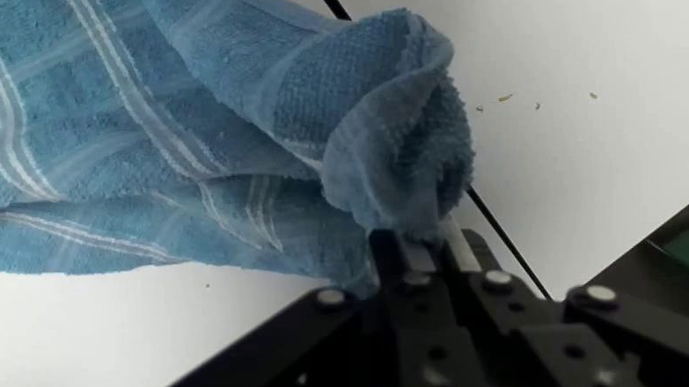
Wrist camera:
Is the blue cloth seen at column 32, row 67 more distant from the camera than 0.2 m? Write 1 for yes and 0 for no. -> 1
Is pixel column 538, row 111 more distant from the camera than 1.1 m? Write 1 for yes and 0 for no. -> 0
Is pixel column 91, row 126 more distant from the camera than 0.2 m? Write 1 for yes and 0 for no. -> 1
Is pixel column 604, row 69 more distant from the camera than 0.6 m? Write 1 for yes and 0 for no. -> 0
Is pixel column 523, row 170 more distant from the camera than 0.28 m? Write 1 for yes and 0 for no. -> 1
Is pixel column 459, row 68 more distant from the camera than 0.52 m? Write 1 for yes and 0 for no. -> 0
